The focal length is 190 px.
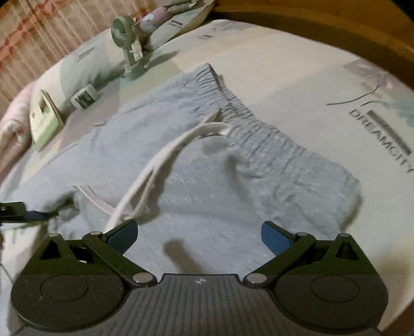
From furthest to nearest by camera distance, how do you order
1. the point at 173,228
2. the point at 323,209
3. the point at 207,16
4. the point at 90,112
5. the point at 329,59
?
the point at 207,16 → the point at 90,112 → the point at 329,59 → the point at 173,228 → the point at 323,209

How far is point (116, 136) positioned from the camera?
0.311 metres

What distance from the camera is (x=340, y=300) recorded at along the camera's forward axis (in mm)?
35

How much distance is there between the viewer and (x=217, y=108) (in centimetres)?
21.7

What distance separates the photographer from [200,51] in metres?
0.428

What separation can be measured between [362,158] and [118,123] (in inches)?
15.00

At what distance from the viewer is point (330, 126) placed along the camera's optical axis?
0.167m

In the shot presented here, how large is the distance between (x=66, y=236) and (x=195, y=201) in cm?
21.2

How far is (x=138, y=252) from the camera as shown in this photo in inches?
6.75

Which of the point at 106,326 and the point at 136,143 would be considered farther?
the point at 136,143

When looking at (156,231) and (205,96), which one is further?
(205,96)

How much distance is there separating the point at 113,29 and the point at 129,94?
0.229m

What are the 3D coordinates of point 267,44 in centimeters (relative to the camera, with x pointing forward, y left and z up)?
(33.3, -14.7, 29.7)

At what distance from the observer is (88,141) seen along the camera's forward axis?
350 millimetres

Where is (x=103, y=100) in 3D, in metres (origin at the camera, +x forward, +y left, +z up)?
(0.490, 0.293, 0.233)

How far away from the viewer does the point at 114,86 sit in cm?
52.8

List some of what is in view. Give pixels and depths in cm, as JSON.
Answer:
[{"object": "pillow", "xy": [85, 64], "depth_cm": 52.7}, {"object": "bed", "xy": [297, 77], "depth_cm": 23.4}, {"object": "small pale-green desk fan", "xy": [128, 43], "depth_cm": 40.8}, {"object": "flat white drawstring", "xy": [165, 155], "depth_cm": 18.5}]

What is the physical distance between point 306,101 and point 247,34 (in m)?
0.357
